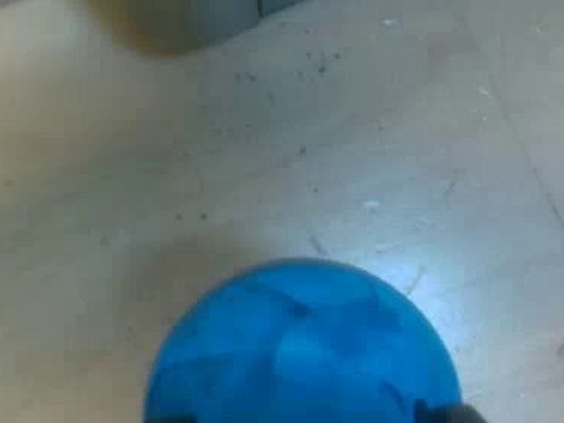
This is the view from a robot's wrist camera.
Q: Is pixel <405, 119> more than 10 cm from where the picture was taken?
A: yes
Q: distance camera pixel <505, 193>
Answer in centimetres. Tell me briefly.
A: The camera is 20.7 cm from pixel <505, 193>.
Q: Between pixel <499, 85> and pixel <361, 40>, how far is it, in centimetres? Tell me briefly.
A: Around 3.3 cm, point to point.
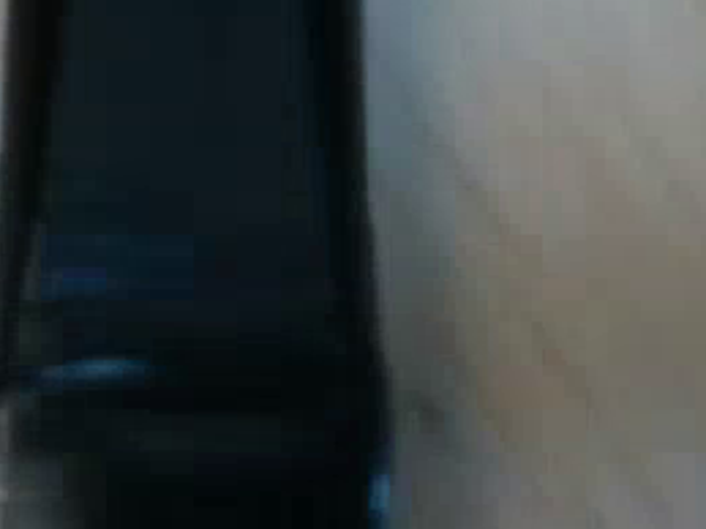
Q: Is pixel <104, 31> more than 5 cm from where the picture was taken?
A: yes
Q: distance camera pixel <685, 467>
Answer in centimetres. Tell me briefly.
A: The camera is 13.2 cm from pixel <685, 467>.
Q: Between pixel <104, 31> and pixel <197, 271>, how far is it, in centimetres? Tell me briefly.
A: Around 1.8 cm, point to point.
